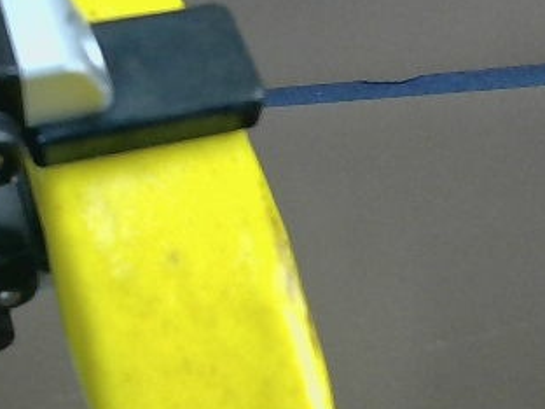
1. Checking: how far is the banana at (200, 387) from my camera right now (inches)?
Its depth is about 5.3 in.
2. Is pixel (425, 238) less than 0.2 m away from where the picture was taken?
No
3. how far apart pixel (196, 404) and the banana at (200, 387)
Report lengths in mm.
I get 3 mm.
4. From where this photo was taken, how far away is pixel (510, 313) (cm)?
It's about 35.6 cm away.
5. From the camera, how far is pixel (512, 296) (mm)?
Around 357 mm.
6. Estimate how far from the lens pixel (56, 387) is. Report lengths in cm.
It's 44.2 cm away.
